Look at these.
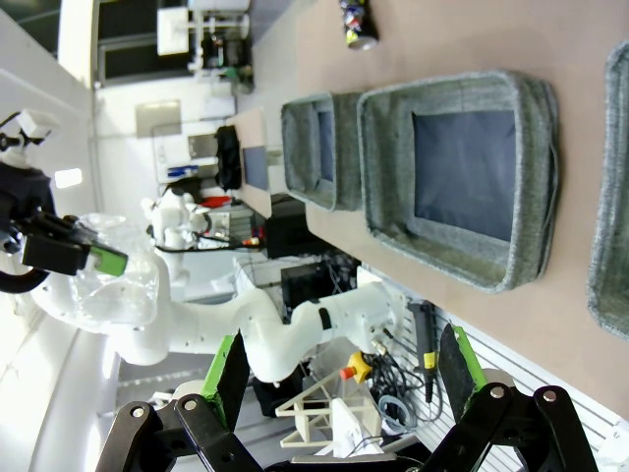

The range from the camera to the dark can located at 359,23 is 53.6 cm.
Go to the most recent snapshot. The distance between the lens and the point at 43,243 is 25.0 cm.
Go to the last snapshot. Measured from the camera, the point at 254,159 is 205.1 cm away.
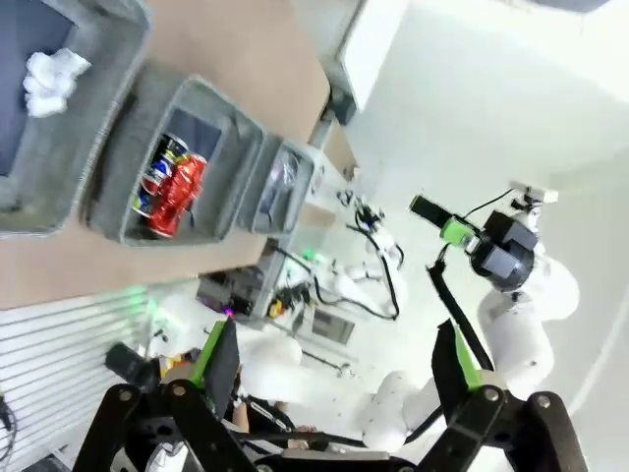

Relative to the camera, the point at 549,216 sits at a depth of 287.2 cm.
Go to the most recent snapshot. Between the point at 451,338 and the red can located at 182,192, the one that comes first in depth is the point at 451,338.
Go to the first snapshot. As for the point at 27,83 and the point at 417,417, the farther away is the point at 27,83.
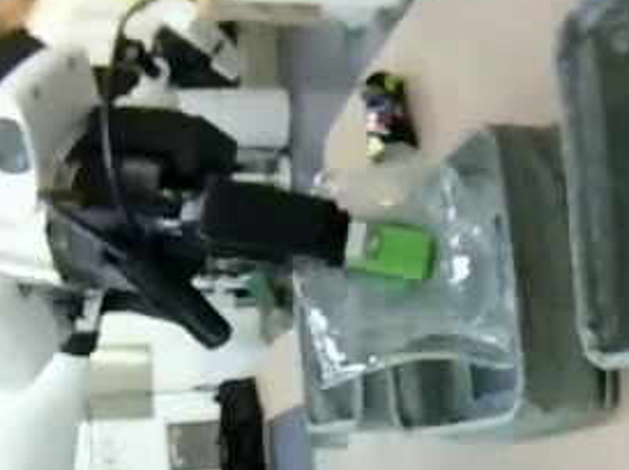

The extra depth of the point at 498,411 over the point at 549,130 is 11.6 cm.
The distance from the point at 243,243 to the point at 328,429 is 71.8 cm.
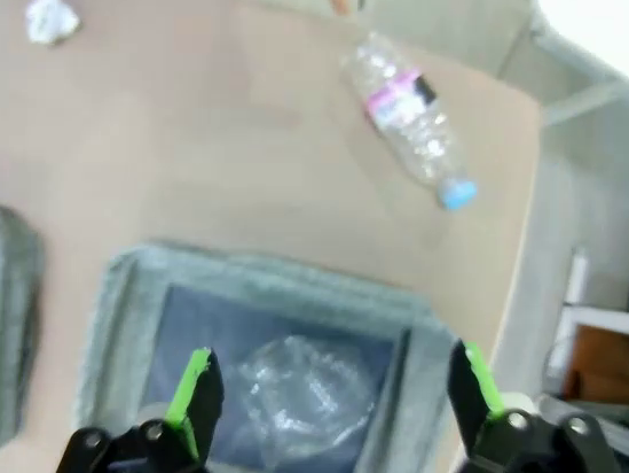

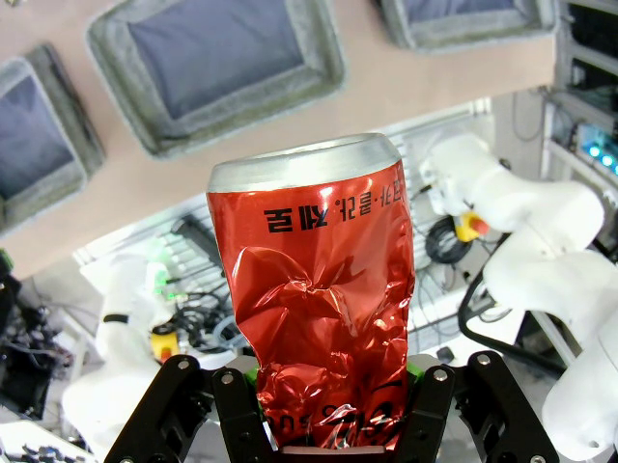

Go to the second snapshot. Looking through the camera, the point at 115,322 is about 72.8 cm away.
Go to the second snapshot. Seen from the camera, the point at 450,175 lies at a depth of 329.2 cm.
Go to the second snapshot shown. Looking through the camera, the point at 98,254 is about 42.4 cm away.
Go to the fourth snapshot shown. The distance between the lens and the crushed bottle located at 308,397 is 33.8 cm.
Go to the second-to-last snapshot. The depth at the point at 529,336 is 132.6 cm.
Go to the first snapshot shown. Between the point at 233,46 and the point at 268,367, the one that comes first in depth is the point at 268,367.
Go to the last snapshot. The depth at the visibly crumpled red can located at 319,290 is 8.9 cm.
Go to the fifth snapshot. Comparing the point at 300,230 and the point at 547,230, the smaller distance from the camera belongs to the point at 300,230.
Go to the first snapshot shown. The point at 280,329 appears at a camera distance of 81.6 cm.
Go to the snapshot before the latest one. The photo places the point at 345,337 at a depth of 35.4 cm.
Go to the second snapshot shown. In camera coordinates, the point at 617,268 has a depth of 166.8 cm.
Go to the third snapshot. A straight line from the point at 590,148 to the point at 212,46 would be 23.1 cm long.
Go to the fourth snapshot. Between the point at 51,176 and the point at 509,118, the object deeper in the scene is the point at 509,118.
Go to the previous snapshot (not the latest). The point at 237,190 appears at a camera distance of 36.3 cm.
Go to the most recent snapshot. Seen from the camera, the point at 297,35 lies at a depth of 43.2 cm.
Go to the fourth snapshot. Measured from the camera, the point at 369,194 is 37.7 cm away.
